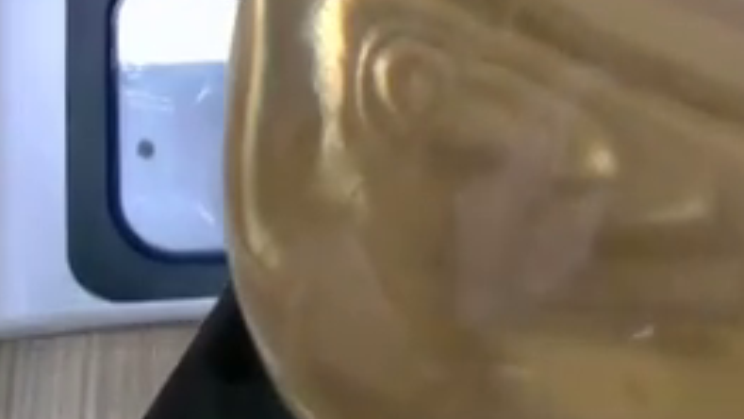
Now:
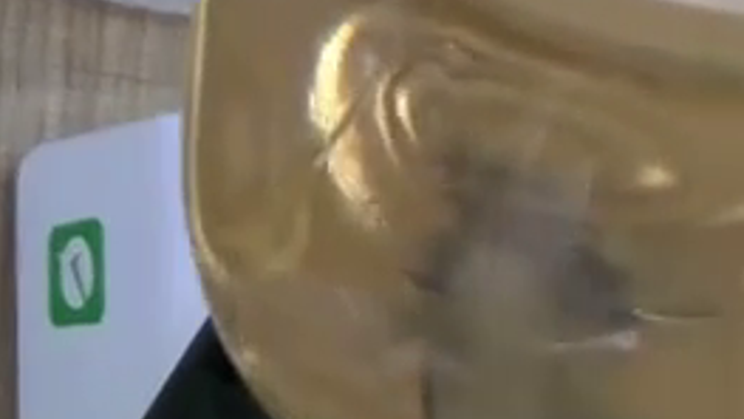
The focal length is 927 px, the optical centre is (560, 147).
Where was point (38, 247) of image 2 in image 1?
out of view
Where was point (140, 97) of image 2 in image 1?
out of view
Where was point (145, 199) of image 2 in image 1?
out of view
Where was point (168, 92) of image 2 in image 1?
out of view
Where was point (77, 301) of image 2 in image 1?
out of view
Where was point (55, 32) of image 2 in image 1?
out of view
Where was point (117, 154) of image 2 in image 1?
out of view
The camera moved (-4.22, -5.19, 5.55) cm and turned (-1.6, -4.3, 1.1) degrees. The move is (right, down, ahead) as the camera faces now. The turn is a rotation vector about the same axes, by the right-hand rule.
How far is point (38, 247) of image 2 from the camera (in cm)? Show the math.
In image 1: out of view, so can't triangulate
Depth by eye ≈ 16.5 cm
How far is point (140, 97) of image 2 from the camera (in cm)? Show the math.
In image 1: out of view, so can't triangulate
Depth by eye ≈ 20.0 cm
